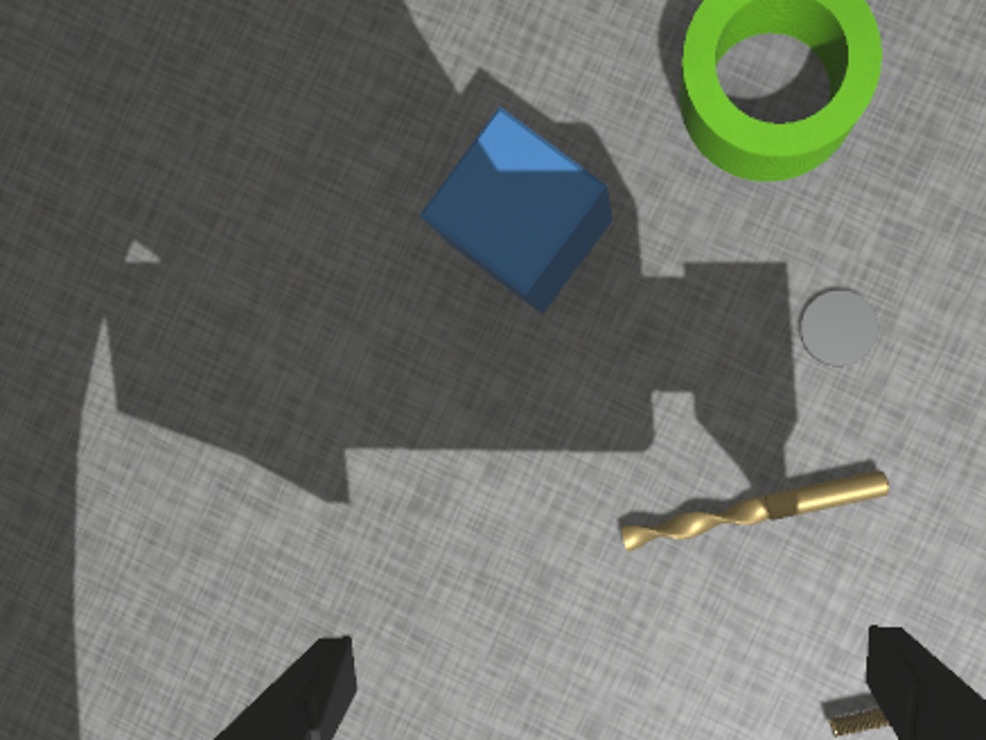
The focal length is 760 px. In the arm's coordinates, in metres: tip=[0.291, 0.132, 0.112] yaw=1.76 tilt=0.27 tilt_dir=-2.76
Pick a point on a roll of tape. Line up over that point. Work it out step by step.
Roll of tape: pixel (795, 14)
Where the gripper would land: (618, 600)
Gap right in the picture ≈ 0.049 m
Gap up in the picture ≈ 0.151 m
Picture right, in the arm's axes = (cos(yaw), sin(yaw)) = (cos(1.76), sin(1.76)) = (-0.188, 0.982)
Picture up, in the arm's axes = (-sin(yaw), cos(yaw)) = (-0.982, -0.188)
Move = gap right · picture right + gap up · picture up = 0.049 · (-0.188, 0.982) + 0.151 · (-0.982, -0.188) = (-0.157, 0.020) m
New position = tip + move = (0.291, 0.132) + (-0.157, 0.020) = (0.134, 0.152) m
Distance to move = √((-0.157)² + 0.020²) = 0.158 m
Lined up before the move (within 0.02 m)? 0.158 ≥ 0.02, so no
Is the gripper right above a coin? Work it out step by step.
Coin: pixel (838, 328)
Where the gripper would land: (618, 600)
Gap right in the picture ≈ 0.060 m
Gap up in the picture ≈ 0.072 m
Picture right, in the arm's axes = (cos(yaw), sin(yaw)) = (cos(1.76), sin(1.76)) = (-0.188, 0.982)
Picture up, in the arm's axes = (-sin(yaw), cos(yaw)) = (-0.982, -0.188)
Move = gap right · picture right + gap up · picture up = 0.060 · (-0.188, 0.982) + 0.072 · (-0.982, -0.188) = (-0.082, 0.045) m
New position = tip + move = (0.291, 0.132) + (-0.082, 0.045) = (0.209, 0.177) m
Distance to move = √((-0.082)² + 0.045²) = 0.094 m
Lined up (within 0.02 m)? 0.094 ≥ 0.02, so no
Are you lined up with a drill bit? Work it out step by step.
Drill bit: pixel (766, 508)
Where the gripper would land: (618, 600)
Gap right in the picture ≈ 0.039 m
Gap up in the picture ≈ 0.025 m
Picture right, in the arm's axes = (cos(yaw), sin(yaw)) = (cos(1.76), sin(1.76)) = (-0.188, 0.982)
Picture up, in the arm's axes = (-sin(yaw), cos(yaw)) = (-0.982, -0.188)
Move = gap right · picture right + gap up · picture up = 0.039 · (-0.188, 0.982) + 0.025 · (-0.982, -0.188) = (-0.032, 0.034) m
New position = tip + move = (0.291, 0.132) + (-0.032, 0.034) = (0.259, 0.166) m
Distance to move = √((-0.032)² + 0.034²) = 0.047 m
Lined up (within 0.02 m)? 0.047 ≥ 0.02, so no
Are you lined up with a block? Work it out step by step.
Block: pixel (520, 210)
Where the gripper would land: (618, 600)
Gap right in the picture ≈ -0.019 m
Gap up in the picture ≈ 0.098 m
Picture right, in the arm's axes = (cos(yaw), sin(yaw)) = (cos(1.76), sin(1.76)) = (-0.188, 0.982)
Picture up, in the arm's axes = (-sin(yaw), cos(yaw)) = (-0.982, -0.188)
Move = gap right · picture right + gap up · picture up = -0.019 · (-0.188, 0.982) + 0.098 · (-0.982, -0.188) = (-0.093, -0.037) m
New position = tip + move = (0.291, 0.132) + (-0.093, -0.037) = (0.198, 0.095) m
Distance to move = √((-0.093)² + (-0.037)²) = 0.100 m
Lined up (within 0.02 m)? 0.100 ≥ 0.02, so no
